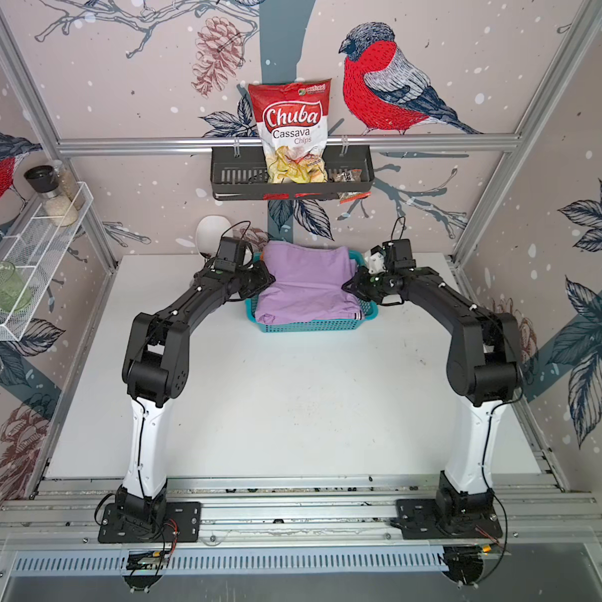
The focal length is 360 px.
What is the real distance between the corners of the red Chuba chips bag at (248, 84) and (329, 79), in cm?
18.1
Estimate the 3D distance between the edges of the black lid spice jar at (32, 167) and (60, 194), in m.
0.081
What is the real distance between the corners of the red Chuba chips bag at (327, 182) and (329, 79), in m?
0.221
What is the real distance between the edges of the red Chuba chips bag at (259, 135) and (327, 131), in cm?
15.8
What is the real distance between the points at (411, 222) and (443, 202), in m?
0.108
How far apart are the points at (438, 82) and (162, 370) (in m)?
0.900
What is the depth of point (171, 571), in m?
0.706
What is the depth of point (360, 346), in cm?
102.6
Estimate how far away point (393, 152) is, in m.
1.023
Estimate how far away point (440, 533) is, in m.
0.728
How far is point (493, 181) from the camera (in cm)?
103.7
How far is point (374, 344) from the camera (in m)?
1.013
